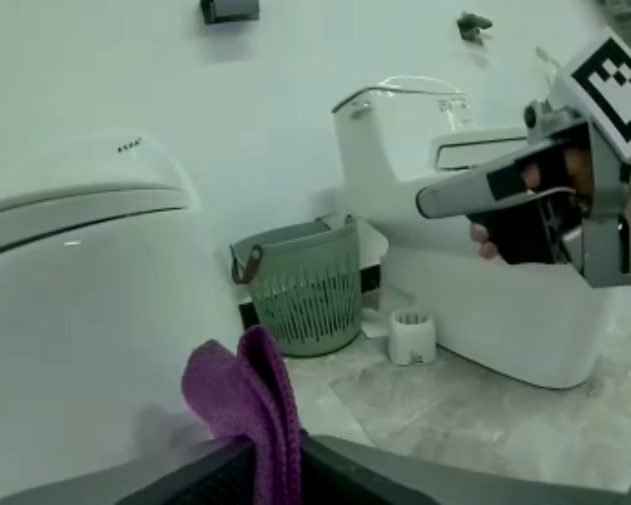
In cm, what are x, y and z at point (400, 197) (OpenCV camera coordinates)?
(18.4, -12.1, 60.6)

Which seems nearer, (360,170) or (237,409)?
(237,409)

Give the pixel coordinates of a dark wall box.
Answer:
(230,0)

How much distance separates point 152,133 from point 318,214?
58.8 cm

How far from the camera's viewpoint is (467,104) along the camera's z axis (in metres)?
0.755

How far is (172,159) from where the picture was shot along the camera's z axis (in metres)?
0.435

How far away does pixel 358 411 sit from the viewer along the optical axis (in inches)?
18.63

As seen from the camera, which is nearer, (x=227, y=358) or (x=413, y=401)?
(x=227, y=358)

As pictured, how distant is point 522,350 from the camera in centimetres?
45.8

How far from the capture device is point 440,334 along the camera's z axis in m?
0.640

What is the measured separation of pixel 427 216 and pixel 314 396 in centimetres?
46.6

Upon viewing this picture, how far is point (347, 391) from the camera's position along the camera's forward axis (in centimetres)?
53.7

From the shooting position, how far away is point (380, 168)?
0.645 meters

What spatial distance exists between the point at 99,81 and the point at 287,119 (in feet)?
1.966

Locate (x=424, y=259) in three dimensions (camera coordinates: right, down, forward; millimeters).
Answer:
(268, 13, 677)

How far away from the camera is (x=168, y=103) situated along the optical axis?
2.393ft

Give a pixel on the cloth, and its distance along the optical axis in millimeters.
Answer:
[258,425], 84 millimeters

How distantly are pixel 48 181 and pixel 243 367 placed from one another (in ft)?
1.850
